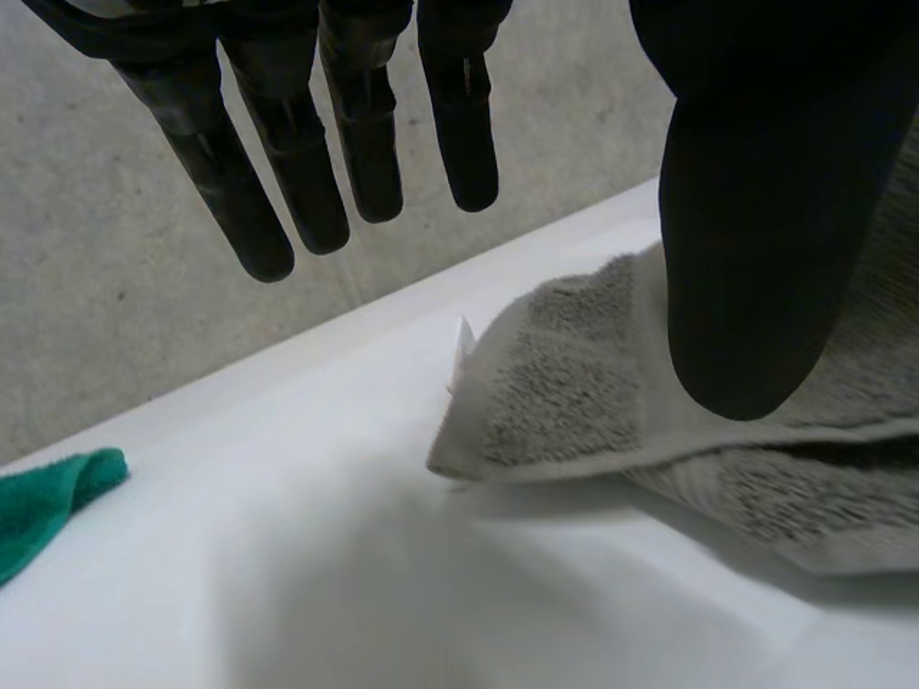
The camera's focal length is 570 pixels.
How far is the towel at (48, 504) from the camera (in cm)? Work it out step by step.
Real size: about 3.3 cm
Edge pixels: (22, 474), (65, 523)
Size in pixels = sqrt((65 - 22)^2 + (523 - 474)^2) = 65 px
Distance from the camera = focal length * real size / size in pixels = 570 * 3.3 / 65 = 28.9 cm
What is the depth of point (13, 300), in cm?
47.6
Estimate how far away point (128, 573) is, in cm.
22.7
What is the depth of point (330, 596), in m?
0.176
